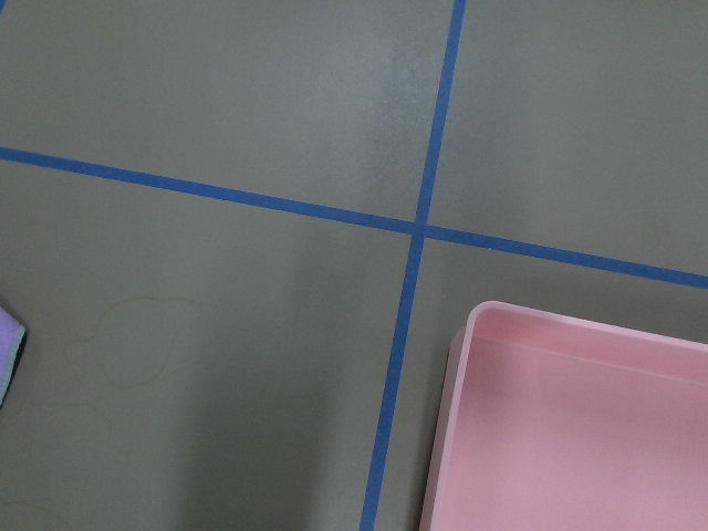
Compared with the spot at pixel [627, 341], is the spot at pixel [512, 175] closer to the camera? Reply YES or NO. NO.
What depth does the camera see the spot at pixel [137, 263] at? 0.403 metres.
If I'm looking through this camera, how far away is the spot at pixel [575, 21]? 0.444 metres.
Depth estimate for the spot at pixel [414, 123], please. 0.426 metres.
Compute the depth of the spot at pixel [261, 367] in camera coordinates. 0.386 metres.
